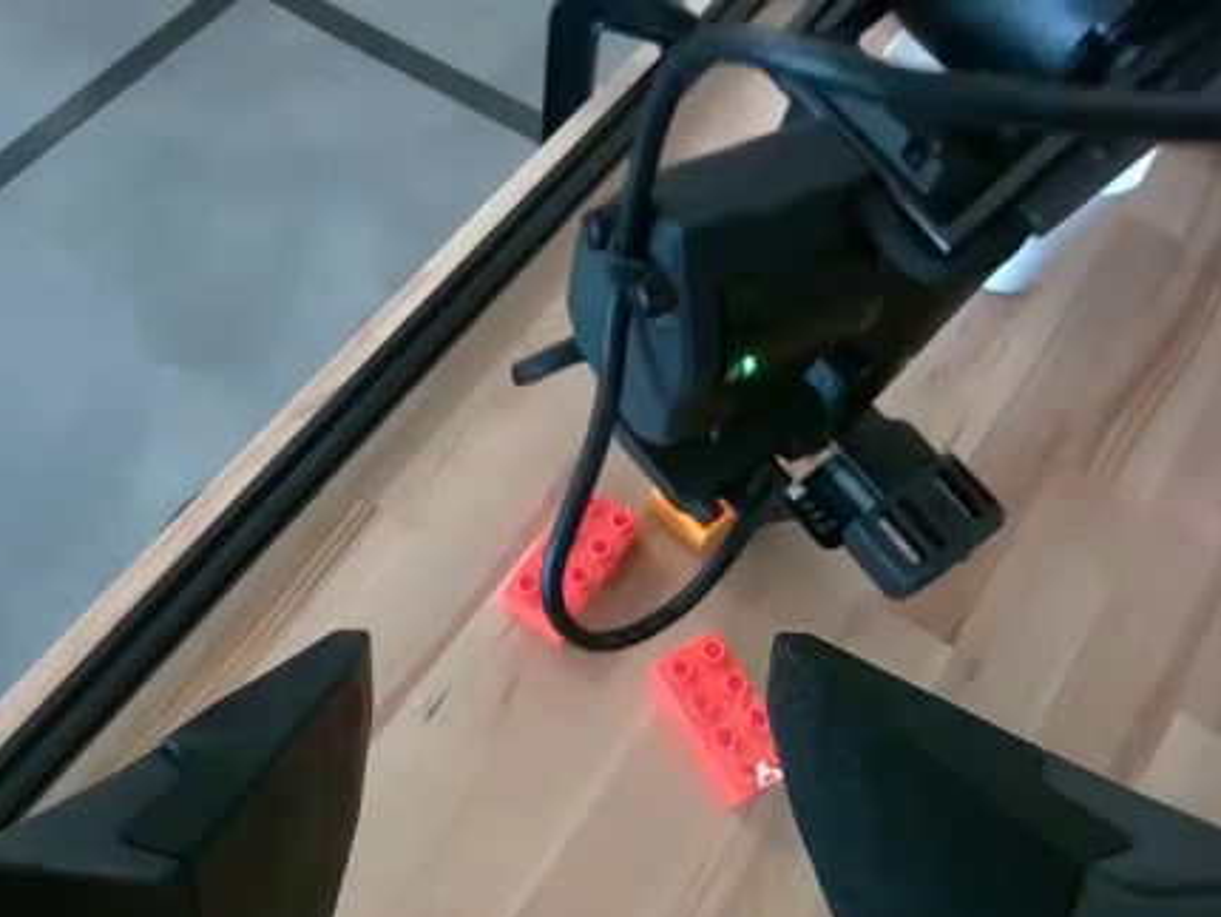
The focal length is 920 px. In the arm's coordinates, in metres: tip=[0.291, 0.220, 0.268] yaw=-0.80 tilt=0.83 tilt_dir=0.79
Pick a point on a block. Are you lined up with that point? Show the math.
Block: pixel (708, 696)
Spot straight below the gripper: (551, 899)
Error right in the image ~ 0.065 m
Error up in the image ~ 0.074 m
Image right, in the arm's axes = (cos(yaw), sin(yaw)) = (cos(-0.80), sin(-0.80)) = (0.697, -0.717)
Image up, in the arm's axes = (-sin(yaw), cos(yaw)) = (0.717, 0.697)
Move = error right * image right + error up * image up = 0.065 * (0.697, -0.717) + 0.074 * (0.717, 0.697) = (0.098, 0.005) m
Goal = tip + move = (0.291, 0.220) + (0.098, 0.005) = (0.389, 0.225) m
Length of the move = sqrt(0.098**2 + 0.005**2) = 0.098 m
Lined up (within 0.02 m)? 0.098 >= 0.02, so no
